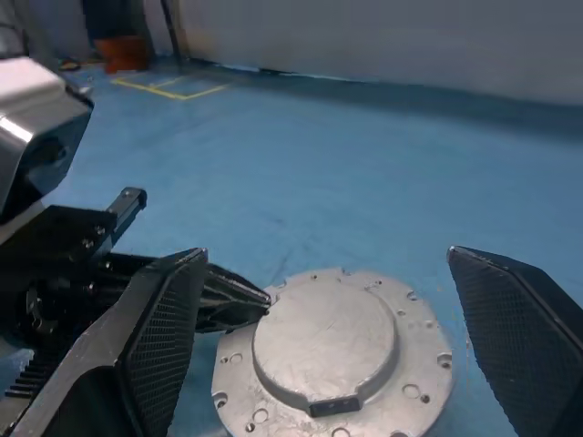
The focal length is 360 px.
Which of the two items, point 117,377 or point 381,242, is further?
point 381,242

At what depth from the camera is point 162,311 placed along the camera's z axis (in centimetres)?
7.1

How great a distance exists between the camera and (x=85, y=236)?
0.134 meters

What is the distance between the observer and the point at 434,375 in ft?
0.420

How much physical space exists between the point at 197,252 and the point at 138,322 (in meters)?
0.035

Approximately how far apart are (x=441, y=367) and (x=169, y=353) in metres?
0.101

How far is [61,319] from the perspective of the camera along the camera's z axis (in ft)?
0.443

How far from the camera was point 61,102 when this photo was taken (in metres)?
0.110

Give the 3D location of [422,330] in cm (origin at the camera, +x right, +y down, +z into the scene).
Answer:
(5.4, 4.4, 14.3)

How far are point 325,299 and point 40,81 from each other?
127 millimetres

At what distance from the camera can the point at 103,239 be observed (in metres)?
0.137

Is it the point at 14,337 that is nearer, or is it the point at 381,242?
the point at 14,337

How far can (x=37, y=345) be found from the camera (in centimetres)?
12.7

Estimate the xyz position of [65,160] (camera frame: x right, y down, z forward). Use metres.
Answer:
(-0.079, -0.022, 0.127)

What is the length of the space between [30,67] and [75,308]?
85 millimetres

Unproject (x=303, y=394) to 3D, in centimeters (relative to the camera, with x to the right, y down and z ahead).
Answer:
(0.5, 5.9, 12.1)

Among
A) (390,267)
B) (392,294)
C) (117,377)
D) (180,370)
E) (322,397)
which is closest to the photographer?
(117,377)

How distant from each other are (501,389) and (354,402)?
0.054 metres

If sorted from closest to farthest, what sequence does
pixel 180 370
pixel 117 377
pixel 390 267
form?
pixel 117 377 < pixel 180 370 < pixel 390 267

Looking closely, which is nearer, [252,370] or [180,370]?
[180,370]

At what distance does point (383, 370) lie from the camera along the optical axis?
0.125 m

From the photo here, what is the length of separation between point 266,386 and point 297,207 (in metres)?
0.229

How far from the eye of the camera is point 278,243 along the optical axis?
0.305 metres
